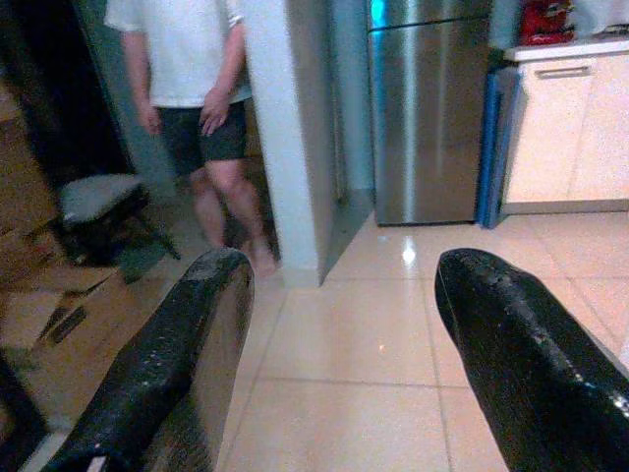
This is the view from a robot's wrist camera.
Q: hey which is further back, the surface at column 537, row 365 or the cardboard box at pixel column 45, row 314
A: Measured from the camera, the farther of the surface at column 537, row 365 and the cardboard box at pixel column 45, row 314 is the cardboard box at pixel column 45, row 314.
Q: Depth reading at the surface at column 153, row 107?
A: In this image, the depth of the surface at column 153, row 107 is roughly 130.7 centimeters.
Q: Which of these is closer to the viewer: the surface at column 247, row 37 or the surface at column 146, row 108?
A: Checking the surface at column 247, row 37 against the surface at column 146, row 108, the one with less depth is the surface at column 247, row 37.
